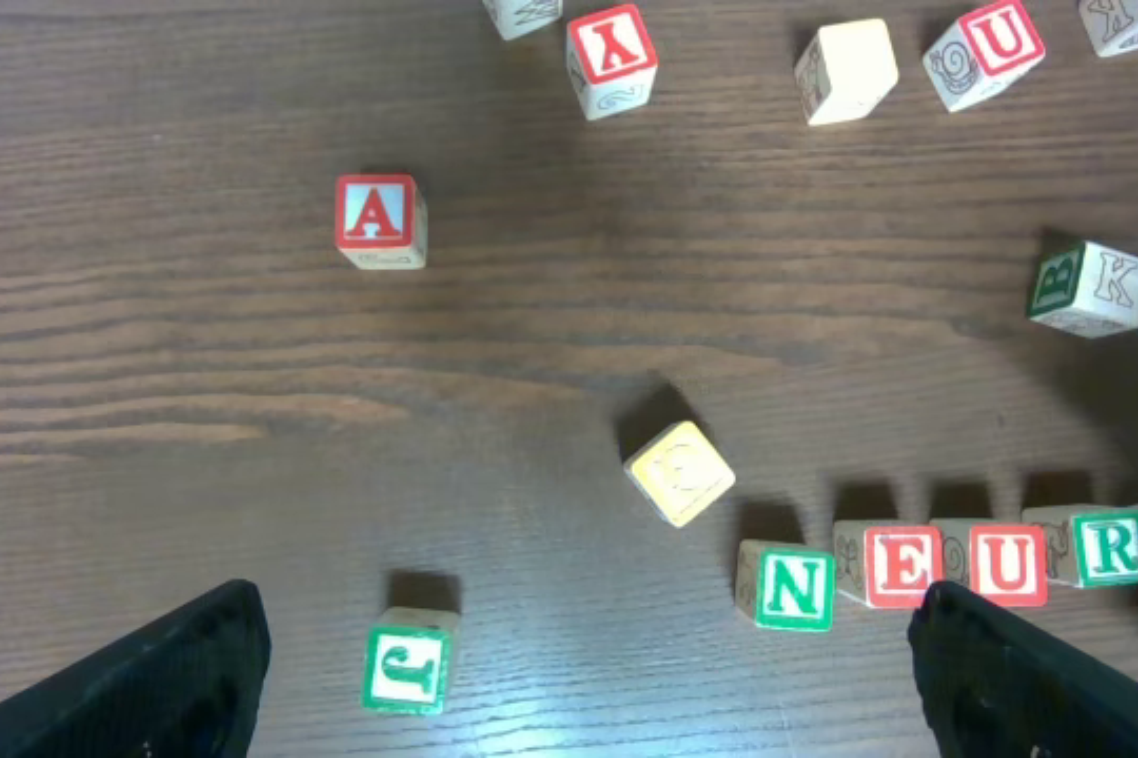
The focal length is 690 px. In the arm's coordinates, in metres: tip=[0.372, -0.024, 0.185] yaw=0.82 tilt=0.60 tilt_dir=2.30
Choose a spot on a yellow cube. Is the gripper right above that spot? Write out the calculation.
Yellow cube: pixel (679, 472)
Going straight down, the gripper lands at: (553, 527)
Gap right in the image ≈ 0.047 m
Gap up in the image ≈ 0.023 m
Image right, in the arm's axes = (cos(yaw), sin(yaw)) = (cos(0.82), sin(0.82)) = (0.682, 0.731)
Image up, in the arm's axes = (-sin(yaw), cos(yaw)) = (-0.731, 0.682)
Move = gap right × image right + gap up × image up = 0.047 × (0.682, 0.731) + 0.023 × (-0.731, 0.682) = (0.015, 0.050) m
Target = tip + move = (0.372, -0.024) + (0.015, 0.050) = (0.387, 0.026) m
Distance to move = √(0.015² + 0.050²) = 0.052 m
Lined up (within 0.02 m)? 0.052 ≥ 0.02, so no
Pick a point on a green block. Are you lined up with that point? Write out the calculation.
Green block: pixel (1111, 535)
Going straight down, the gripper lands at: (553, 527)
Gap right in the image ≈ 0.214 m
Gap up in the image ≈ 0.000 m
Image right, in the arm's axes = (cos(yaw), sin(yaw)) = (cos(0.82), sin(0.82)) = (0.682, 0.731)
Image up, in the arm's axes = (-sin(yaw), cos(yaw)) = (-0.731, 0.682)
Move = gap right × image right + gap up × image up = 0.214 × (0.682, 0.731) + 0.000 × (-0.731, 0.682) = (0.146, 0.156) m
Target = tip + move = (0.372, -0.024) + (0.146, 0.156) = (0.518, 0.132) m
Distance to move = √(0.146² + 0.156²) = 0.214 m
Lined up (within 0.02 m)? 0.214 ≥ 0.02, so no
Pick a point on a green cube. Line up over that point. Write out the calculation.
Green cube: pixel (787, 580)
Going straight down, the gripper lands at: (553, 527)
Gap right in the image ≈ 0.088 m
Gap up in the image ≈ -0.016 m
Image right, in the arm's axes = (cos(yaw), sin(yaw)) = (cos(0.82), sin(0.82)) = (0.682, 0.731)
Image up, in the arm's axes = (-sin(yaw), cos(yaw)) = (-0.731, 0.682)
Move = gap right × image right + gap up × image up = 0.088 × (0.682, 0.731) + (-0.016) × (-0.731, 0.682) = (0.072, 0.053) m
Target = tip + move = (0.372, -0.024) + (0.072, 0.053) = (0.444, 0.029) m
Distance to move = √(0.072² + 0.053²) = 0.089 m
Lined up to begin with (within 0.02 m)? 0.089 ≥ 0.02, so no
